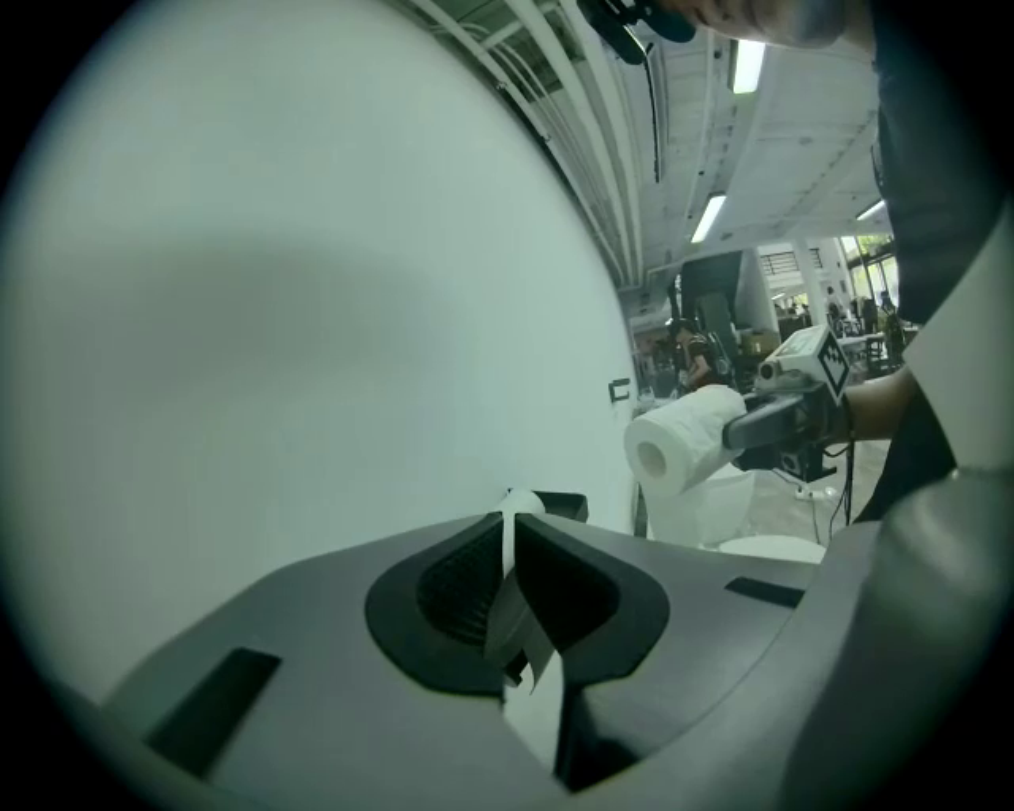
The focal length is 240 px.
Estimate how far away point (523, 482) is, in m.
0.330
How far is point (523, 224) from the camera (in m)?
0.537
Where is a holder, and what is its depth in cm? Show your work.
Location: (563, 507)
Opposite edges: (544, 505), (587, 508)
Size in the image = √((587 - 544)² + (508 - 505)²) = 43 px
True size ≈ 4.6 cm
Distance = focal length × true size / size in the image = 240 × 4.6 / 43 = 25.7 cm
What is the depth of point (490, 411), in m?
0.289
